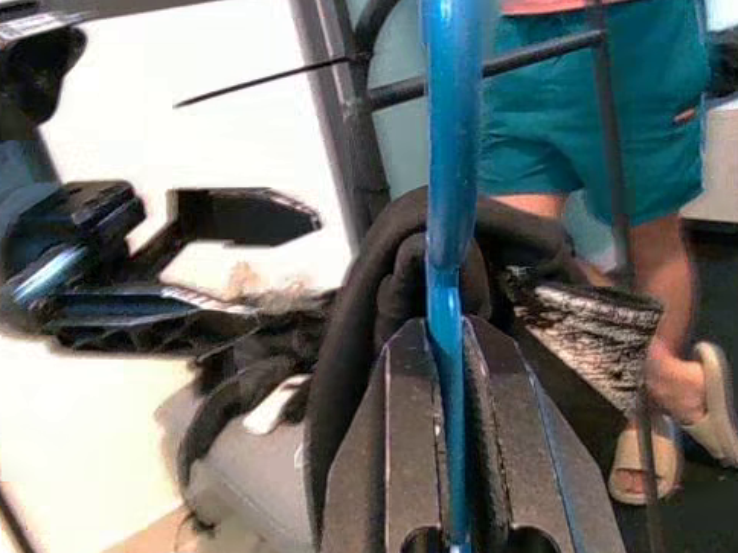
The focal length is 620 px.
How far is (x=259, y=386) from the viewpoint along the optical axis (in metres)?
1.005

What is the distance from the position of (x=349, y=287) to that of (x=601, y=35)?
0.597 meters

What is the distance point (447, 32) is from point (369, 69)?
14.56 inches

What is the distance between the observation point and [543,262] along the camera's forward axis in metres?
0.131

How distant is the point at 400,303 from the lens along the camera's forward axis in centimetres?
12.1

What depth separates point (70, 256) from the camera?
0.237 m

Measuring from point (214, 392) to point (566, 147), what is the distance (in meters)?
0.673

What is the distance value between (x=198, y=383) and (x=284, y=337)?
0.164 meters

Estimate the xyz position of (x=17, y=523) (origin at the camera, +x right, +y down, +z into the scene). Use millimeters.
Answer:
(-603, 423, 1087)

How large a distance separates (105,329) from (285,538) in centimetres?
67.4

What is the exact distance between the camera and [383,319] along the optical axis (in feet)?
0.416

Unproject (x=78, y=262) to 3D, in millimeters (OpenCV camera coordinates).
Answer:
(-111, -5, 239)

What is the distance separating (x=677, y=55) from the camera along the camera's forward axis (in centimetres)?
86.0

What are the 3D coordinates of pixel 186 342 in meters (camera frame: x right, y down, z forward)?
(-0.065, 0.023, 0.223)

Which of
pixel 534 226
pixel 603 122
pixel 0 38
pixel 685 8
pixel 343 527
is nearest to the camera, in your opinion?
pixel 343 527

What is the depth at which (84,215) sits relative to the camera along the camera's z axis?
0.785ft

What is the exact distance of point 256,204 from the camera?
0.953ft

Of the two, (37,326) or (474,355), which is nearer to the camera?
(474,355)

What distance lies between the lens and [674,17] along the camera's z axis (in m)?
0.853

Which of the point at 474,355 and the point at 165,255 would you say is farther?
the point at 165,255

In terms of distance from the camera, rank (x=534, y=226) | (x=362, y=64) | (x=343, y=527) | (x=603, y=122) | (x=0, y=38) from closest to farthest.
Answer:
(x=343, y=527), (x=534, y=226), (x=0, y=38), (x=362, y=64), (x=603, y=122)

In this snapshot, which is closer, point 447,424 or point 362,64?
point 447,424

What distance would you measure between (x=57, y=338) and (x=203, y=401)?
795mm
